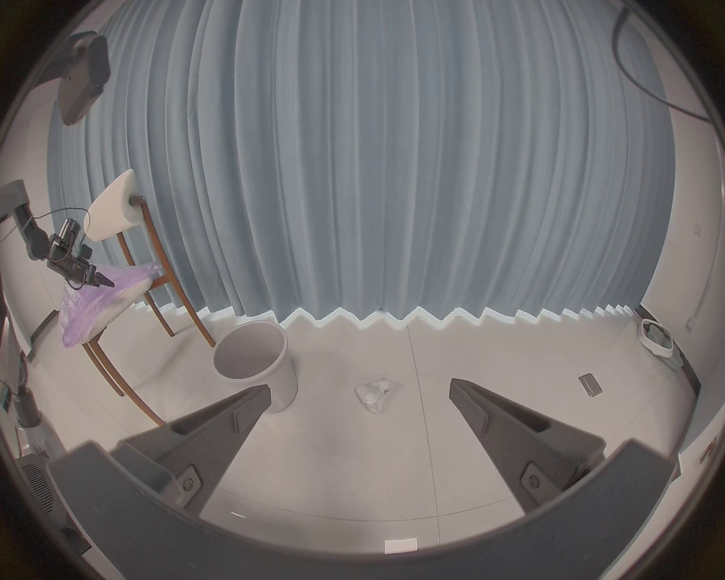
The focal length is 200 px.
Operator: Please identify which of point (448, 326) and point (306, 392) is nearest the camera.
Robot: point (306, 392)
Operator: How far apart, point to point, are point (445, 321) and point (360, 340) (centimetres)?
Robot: 42.9
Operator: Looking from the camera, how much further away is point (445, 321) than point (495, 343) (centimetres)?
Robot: 14.6
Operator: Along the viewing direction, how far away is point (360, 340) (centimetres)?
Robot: 83.2
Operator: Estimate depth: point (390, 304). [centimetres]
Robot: 88.4
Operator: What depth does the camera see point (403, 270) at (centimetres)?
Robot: 75.2
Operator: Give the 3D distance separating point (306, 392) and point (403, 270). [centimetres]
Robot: 57.5
